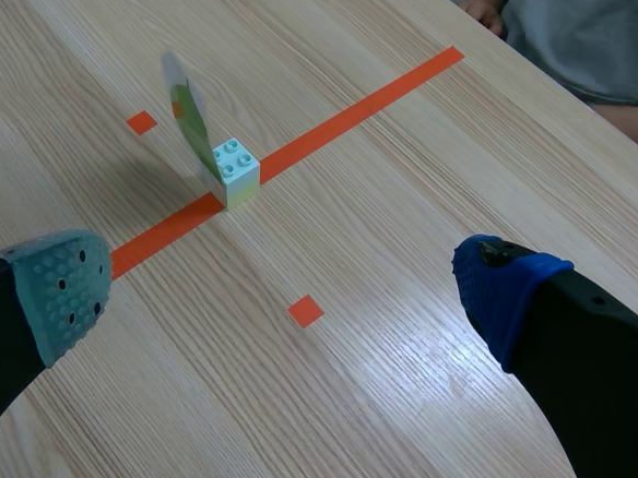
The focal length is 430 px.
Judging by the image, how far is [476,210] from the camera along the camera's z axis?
1.253ft

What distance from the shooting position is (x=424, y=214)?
1.218 ft

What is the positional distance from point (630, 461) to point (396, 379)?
0.25 meters

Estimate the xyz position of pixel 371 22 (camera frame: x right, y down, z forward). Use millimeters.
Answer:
(59, -243, 474)

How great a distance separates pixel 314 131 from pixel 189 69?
135 mm

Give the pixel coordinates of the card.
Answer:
(188,116)

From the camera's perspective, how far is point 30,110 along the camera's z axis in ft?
1.18

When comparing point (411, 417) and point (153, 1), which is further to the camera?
point (153, 1)

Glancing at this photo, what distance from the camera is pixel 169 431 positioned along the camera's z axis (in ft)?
0.89

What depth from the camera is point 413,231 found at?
36.2 centimetres

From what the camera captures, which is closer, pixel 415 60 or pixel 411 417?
pixel 411 417

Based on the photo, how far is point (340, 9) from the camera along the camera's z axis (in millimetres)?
478

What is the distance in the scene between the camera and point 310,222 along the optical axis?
0.35m

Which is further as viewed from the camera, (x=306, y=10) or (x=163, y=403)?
(x=306, y=10)

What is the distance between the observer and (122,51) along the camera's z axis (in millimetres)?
404

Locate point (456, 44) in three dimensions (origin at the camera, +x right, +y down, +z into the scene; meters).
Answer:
(0.156, -0.221, 0.480)

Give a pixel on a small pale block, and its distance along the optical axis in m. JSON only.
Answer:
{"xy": [235, 168], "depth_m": 0.320}

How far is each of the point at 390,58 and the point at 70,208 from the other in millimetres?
341

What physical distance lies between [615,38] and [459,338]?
504 mm
